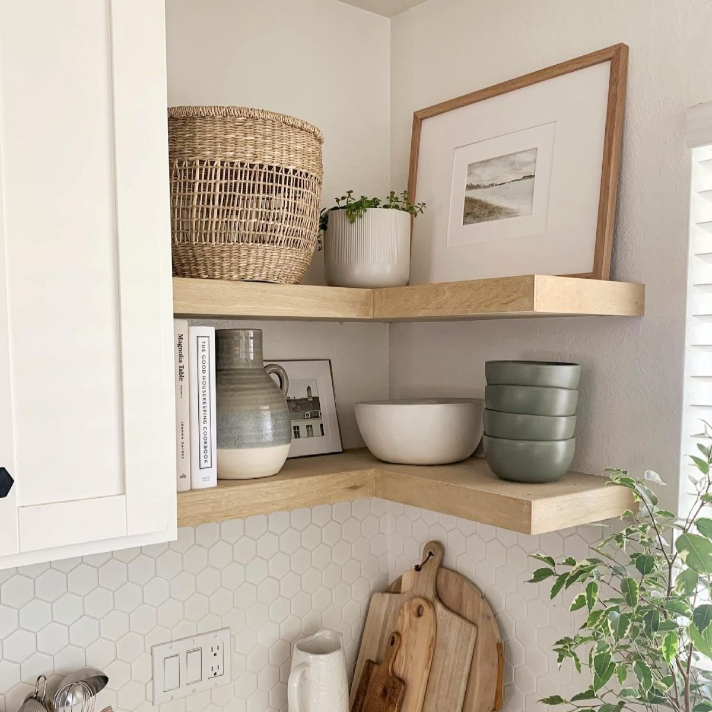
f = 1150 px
1. So how far is the white ceramic bowl located at (x=420, y=429) from the spot at pixel (x=127, y=517)? I need it in feet.
about 2 feet
2. Distance of the green bowl located at (x=533, y=373) from the lens? I need it in feet.
about 6 feet
3. Can you tell how far the white hardcover book located at (x=181, y=404) is from the camera? I need it in feet.
about 6 feet
4. How far are the gray ceramic pitcher located at (x=249, y=409) and the woven seagrass basket located at (x=243, y=193) from each other? I need it in feet.
about 1 foot
5. What depth does the camera see the woven seagrass basket located at (x=243, y=193) at? I need it in feet.
about 6 feet
6. Estimate the true distance between the white hardcover book located at (x=181, y=404) and the green bowl located at (x=533, y=373). I need it in feet.
about 2 feet
7. I want to know how far the white ceramic bowl located at (x=420, y=429) is from the camera. I need it in feet.
about 6 feet
8. How far off is the gray ceramic pitcher located at (x=249, y=409) from whoever took this picture? I need it in feet.
about 6 feet
